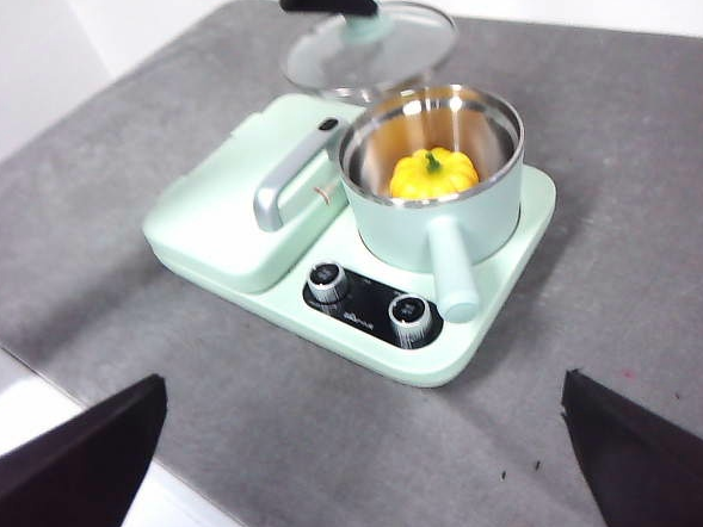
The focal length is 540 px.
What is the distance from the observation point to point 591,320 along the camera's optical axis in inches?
18.53

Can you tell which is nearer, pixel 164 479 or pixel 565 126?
pixel 164 479

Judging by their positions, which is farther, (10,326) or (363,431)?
(10,326)

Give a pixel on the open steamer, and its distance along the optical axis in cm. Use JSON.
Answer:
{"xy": [450, 216], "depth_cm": 41.9}

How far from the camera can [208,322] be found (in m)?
0.56

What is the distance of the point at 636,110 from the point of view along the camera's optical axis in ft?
2.11

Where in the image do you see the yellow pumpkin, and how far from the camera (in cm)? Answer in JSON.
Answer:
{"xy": [432, 174], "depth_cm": 47.3}

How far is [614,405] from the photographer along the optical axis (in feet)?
0.33

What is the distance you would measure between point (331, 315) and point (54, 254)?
425mm

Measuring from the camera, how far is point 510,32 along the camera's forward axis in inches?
32.27

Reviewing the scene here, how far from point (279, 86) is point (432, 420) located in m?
0.61

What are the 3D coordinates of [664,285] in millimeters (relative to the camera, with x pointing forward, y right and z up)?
(478, 280, -20)

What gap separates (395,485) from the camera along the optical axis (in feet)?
1.35

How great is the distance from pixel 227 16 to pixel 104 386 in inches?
32.44

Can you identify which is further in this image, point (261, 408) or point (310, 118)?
point (310, 118)

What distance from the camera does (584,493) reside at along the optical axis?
1.250ft

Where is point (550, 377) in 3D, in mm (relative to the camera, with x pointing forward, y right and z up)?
(444, 165, -95)

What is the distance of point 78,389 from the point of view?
0.54m

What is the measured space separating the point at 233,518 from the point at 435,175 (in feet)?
1.07
